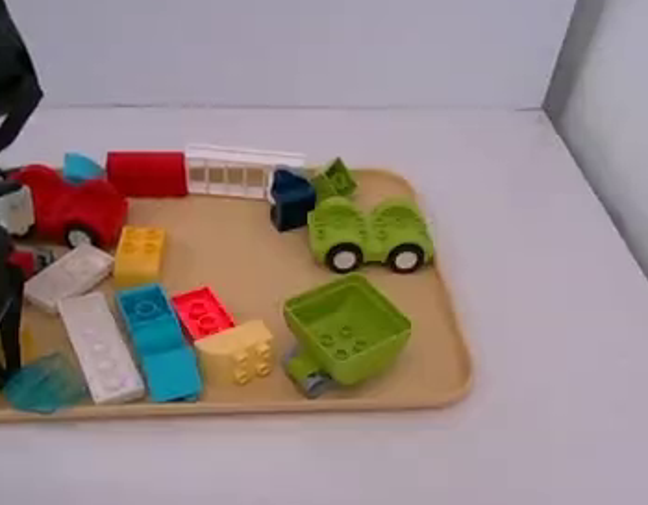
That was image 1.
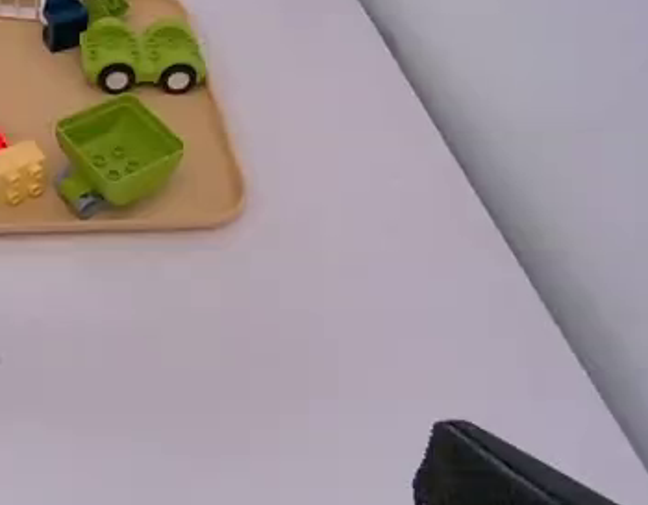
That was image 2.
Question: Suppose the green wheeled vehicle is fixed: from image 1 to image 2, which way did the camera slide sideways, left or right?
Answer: Right

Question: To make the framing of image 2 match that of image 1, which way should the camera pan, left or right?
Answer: Left

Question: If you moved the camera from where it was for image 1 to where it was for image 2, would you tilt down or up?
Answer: Down

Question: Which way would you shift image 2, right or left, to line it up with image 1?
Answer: Right

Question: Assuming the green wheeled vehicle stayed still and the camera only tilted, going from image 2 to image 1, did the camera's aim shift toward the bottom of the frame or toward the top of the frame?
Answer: Toward the top of the frame

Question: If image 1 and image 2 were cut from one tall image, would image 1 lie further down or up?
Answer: Up

